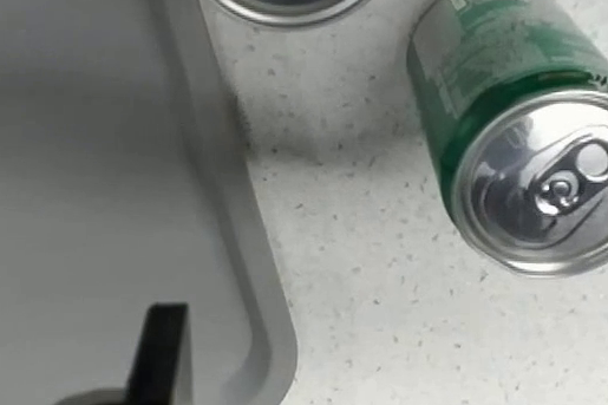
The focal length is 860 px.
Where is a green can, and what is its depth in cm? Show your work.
Location: (543, 136)
Edge pixels: (444, 201), (605, 58)
Size in the image = sqrt((605 - 444)^2 + (201 - 58)^2) = 215 px
Physical size: about 5.4 cm
Distance from the camera = focal length * physical size / size in the image = 860 * 5.4 / 215 = 21.6 cm
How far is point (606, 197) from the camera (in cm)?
22.0
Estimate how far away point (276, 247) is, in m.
0.357
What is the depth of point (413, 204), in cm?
34.3
